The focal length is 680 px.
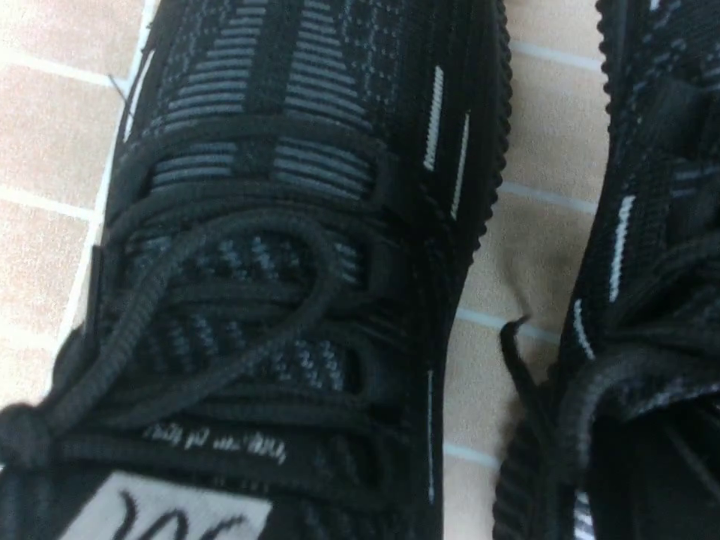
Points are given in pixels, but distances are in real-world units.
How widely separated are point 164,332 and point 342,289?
30 mm

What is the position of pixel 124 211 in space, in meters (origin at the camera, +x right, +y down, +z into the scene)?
(-0.045, -0.011, 0.132)

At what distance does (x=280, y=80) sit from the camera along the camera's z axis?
0.133 metres

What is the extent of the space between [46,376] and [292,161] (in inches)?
4.82

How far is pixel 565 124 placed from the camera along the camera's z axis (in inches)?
7.75

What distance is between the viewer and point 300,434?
10.8 centimetres

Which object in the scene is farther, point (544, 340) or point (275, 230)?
point (544, 340)

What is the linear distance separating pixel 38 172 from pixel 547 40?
15.5 centimetres

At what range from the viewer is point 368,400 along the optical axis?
0.114 meters

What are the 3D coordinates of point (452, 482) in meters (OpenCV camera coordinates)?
(0.027, 0.062, 0.197)

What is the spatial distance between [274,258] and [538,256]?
0.338 ft

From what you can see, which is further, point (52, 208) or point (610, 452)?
point (52, 208)

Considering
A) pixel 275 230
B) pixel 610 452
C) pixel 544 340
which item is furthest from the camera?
pixel 544 340

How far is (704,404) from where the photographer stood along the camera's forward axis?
0.293ft

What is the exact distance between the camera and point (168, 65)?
0.146 meters

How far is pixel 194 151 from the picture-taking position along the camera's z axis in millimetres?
131

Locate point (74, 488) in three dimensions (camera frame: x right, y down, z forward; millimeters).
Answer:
(-41, 32, 99)

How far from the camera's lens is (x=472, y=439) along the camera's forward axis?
0.197 metres

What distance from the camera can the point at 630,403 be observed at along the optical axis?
0.304 ft

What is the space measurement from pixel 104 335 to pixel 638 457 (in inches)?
3.38

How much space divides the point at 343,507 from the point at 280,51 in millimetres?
87

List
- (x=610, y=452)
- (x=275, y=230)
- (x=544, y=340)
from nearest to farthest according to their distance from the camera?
1. (x=610, y=452)
2. (x=275, y=230)
3. (x=544, y=340)

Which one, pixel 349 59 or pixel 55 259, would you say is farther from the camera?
pixel 55 259
